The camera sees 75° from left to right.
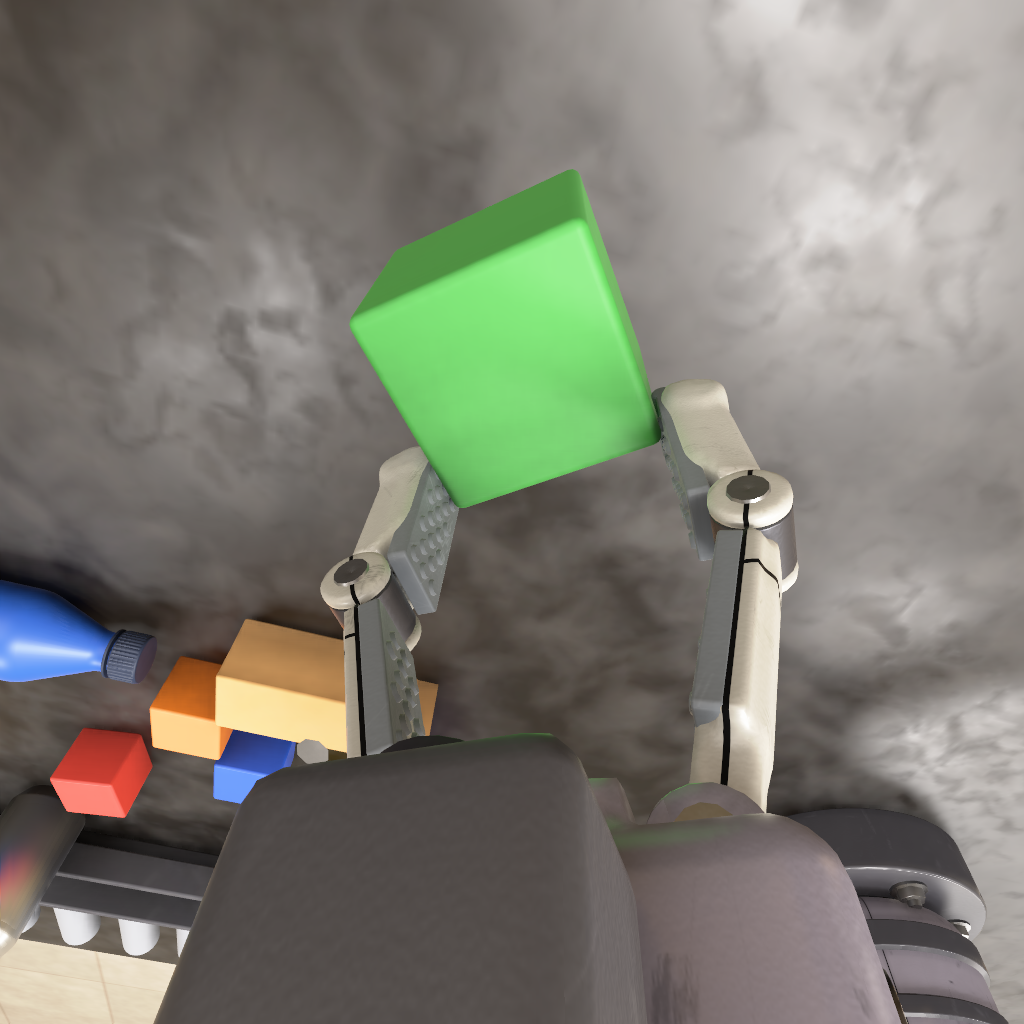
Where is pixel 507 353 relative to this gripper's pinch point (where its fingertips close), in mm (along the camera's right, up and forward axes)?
(-8, 23, -12)

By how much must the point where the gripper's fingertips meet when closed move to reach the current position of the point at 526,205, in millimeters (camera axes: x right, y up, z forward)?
(-5, 53, -2)

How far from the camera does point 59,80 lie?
256mm

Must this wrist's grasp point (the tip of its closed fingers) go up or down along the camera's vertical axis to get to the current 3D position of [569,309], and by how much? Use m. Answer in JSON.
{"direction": "up", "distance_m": 0.029}

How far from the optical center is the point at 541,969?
30 millimetres

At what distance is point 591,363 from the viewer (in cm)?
11.7

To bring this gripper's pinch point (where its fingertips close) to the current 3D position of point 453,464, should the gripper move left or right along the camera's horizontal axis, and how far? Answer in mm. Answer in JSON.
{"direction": "left", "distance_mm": 19}

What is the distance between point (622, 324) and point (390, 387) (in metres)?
0.043

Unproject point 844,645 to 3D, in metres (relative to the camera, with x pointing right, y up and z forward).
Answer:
(0.204, -0.082, 0.412)

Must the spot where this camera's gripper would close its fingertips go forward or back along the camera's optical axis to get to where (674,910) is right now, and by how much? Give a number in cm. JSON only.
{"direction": "back", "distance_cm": 8.0}

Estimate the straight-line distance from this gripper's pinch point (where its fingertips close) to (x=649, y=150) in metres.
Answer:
0.192

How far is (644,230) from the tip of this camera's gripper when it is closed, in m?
0.190

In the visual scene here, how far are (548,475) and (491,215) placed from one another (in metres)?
0.053

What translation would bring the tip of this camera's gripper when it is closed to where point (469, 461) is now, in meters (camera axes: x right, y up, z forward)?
(-0.016, 0.005, 0.001)

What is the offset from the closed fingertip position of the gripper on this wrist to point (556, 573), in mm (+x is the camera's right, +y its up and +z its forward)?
(18, -41, 261)

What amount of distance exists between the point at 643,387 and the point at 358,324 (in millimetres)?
51

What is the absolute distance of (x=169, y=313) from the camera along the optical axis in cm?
30.9

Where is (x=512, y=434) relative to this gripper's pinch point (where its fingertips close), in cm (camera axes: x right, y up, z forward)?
(-0.7, 1.0, -0.3)

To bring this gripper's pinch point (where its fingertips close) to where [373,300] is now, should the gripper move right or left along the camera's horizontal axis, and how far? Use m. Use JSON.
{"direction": "left", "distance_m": 0.032}

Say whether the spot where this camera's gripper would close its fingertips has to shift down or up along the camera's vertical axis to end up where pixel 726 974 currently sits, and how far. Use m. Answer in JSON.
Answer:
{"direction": "down", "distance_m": 0.036}
